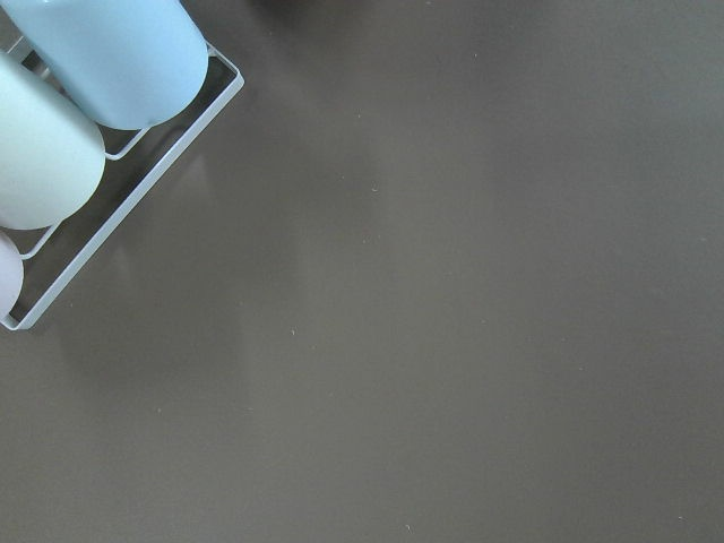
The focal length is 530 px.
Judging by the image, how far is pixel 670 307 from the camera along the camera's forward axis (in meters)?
0.356

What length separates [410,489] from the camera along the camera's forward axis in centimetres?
34.8

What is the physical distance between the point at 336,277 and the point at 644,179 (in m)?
0.221

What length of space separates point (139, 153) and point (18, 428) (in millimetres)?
201

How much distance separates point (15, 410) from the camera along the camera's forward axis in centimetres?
34.9

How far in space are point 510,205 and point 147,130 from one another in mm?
250

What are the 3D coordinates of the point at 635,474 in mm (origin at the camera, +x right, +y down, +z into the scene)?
(182, 133, 350)

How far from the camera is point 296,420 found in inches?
13.80

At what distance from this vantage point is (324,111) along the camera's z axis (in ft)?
1.185

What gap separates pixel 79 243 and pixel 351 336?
0.193 m

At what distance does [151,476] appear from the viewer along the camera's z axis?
0.348 metres

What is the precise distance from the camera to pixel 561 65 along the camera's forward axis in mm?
364

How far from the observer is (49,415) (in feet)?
1.146

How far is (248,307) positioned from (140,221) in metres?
0.094

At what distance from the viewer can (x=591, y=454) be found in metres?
0.350

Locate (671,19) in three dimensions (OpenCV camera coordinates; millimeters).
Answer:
(216, -179, 366)

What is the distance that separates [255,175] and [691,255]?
303 millimetres

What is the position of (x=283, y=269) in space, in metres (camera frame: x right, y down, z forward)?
(-0.054, -0.003, 0.356)
